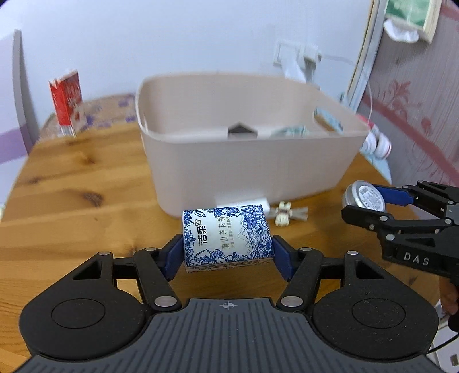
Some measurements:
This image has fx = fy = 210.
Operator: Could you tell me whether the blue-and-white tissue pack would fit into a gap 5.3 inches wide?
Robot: yes
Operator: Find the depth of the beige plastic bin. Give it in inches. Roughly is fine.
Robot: around 13 inches
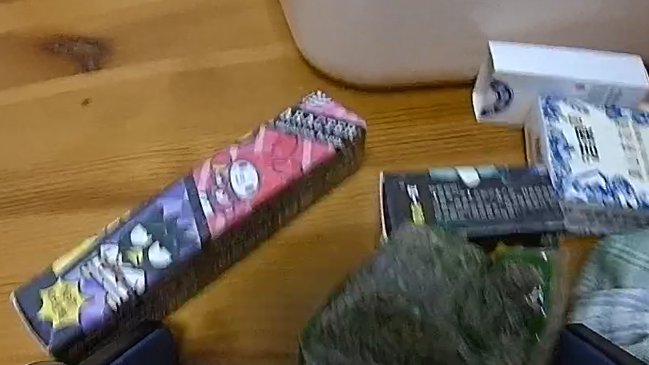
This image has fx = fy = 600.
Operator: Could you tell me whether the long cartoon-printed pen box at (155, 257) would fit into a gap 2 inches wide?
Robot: yes
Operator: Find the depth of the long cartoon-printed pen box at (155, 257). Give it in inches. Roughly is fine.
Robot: around 6 inches
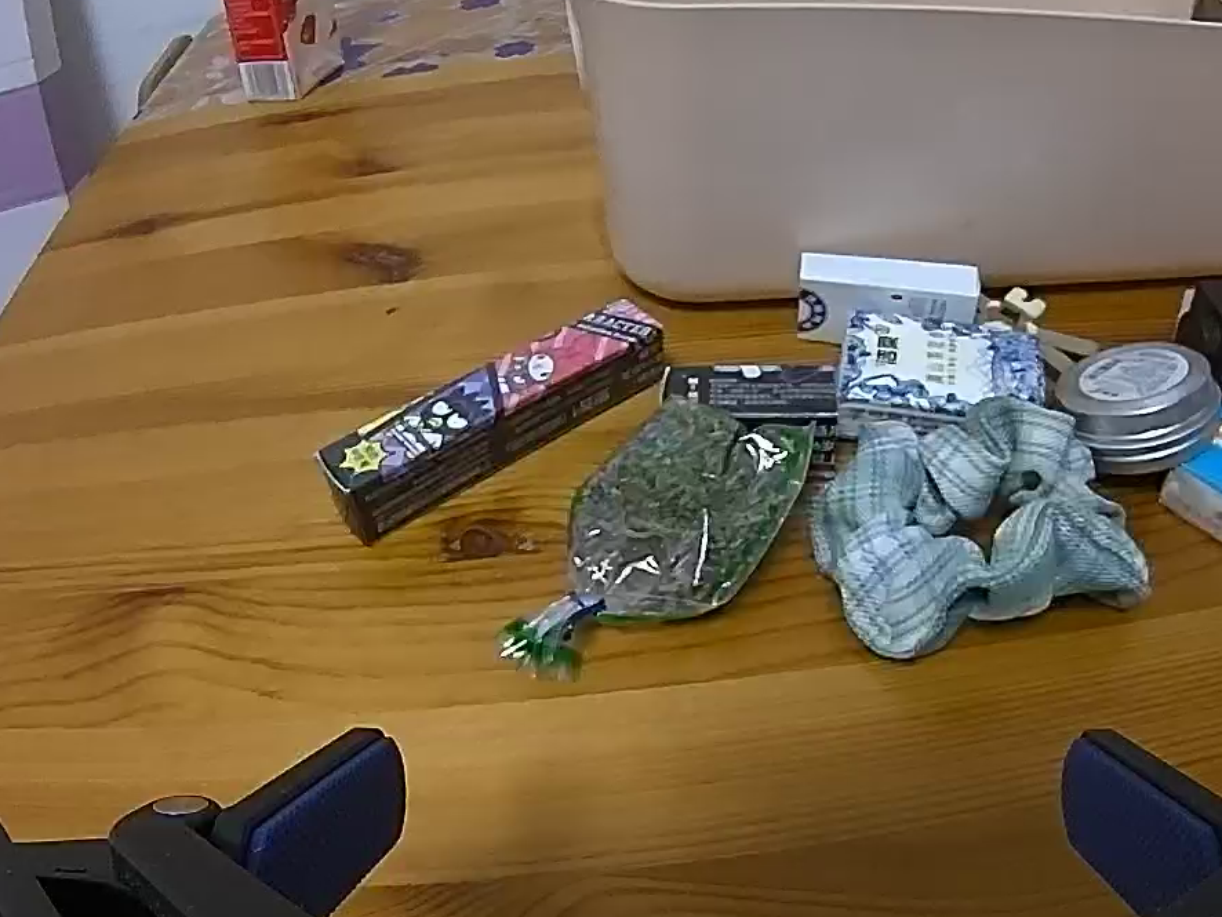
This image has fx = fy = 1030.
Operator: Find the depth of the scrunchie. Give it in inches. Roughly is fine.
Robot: around 10 inches
